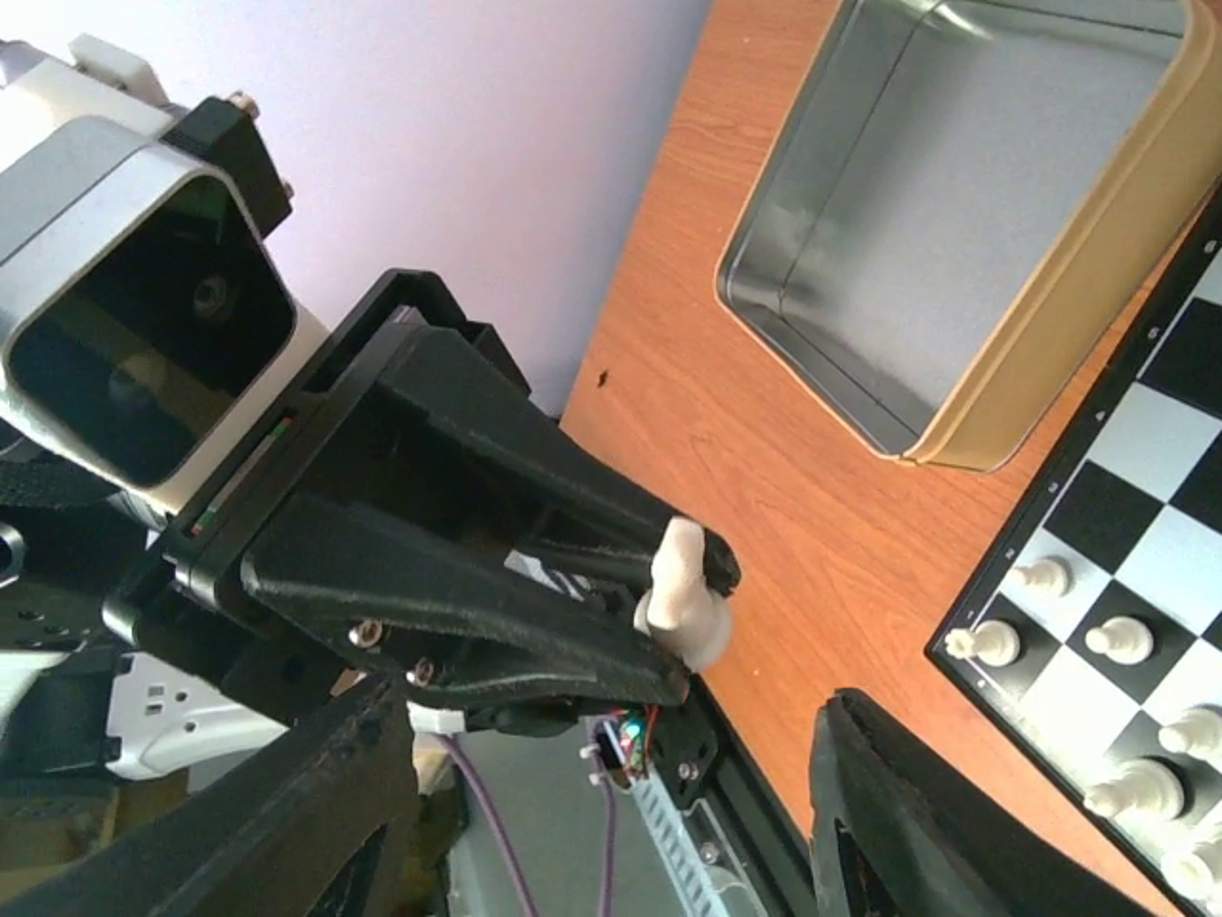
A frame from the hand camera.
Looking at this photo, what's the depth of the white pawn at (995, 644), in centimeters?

29.2 centimeters

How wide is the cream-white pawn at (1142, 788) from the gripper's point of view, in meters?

0.018 meters

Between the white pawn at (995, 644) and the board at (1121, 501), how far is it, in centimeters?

7.1 centimeters

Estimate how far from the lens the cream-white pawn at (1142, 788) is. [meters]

0.240 meters

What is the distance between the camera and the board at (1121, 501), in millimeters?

266 millimeters

